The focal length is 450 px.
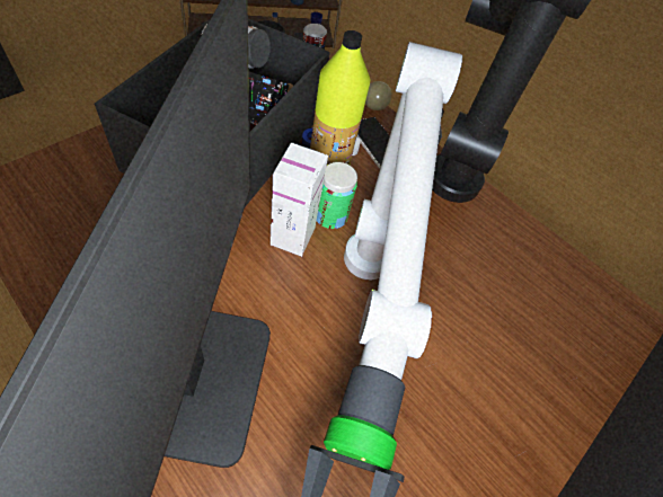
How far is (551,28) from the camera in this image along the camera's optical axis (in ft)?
2.245

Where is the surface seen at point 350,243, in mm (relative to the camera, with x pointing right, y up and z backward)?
(34, 9, -821)

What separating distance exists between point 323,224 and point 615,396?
573mm

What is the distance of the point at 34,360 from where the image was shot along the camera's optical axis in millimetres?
221

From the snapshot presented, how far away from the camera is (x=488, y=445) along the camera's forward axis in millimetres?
701

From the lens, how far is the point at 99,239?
26.1 centimetres

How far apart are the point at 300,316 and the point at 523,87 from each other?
54.5 cm

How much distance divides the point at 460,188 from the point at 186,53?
62.5 cm

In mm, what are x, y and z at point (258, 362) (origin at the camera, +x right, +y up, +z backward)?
(-114, -177, -709)

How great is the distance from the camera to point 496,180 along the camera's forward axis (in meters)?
2.012

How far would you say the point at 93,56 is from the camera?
210.7 centimetres

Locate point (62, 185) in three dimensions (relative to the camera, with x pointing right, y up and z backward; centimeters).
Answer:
(-51.8, 12.2, -84.6)

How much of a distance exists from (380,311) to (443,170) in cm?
50.0

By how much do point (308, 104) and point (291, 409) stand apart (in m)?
0.598

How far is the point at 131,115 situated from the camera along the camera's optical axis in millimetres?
829

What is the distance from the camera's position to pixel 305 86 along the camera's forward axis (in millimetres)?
867

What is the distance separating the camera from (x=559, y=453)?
710 millimetres

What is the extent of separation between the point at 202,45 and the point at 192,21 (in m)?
2.318
